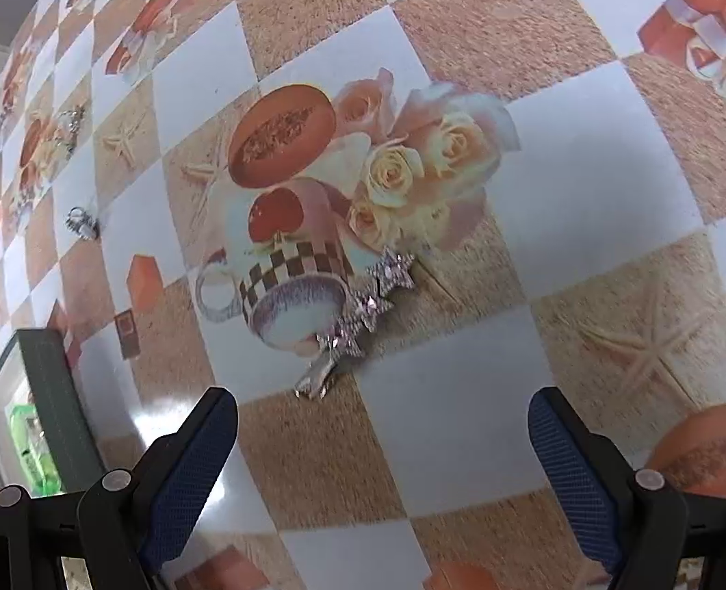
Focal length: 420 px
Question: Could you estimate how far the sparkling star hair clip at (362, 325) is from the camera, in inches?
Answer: about 6 inches

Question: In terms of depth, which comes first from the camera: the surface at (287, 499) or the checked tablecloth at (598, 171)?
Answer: the checked tablecloth at (598, 171)

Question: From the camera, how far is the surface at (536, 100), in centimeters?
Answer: about 12 centimeters

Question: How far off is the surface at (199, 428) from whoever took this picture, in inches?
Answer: about 4 inches

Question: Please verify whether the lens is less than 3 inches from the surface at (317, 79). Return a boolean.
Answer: false

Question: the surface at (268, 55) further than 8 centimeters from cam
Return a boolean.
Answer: true

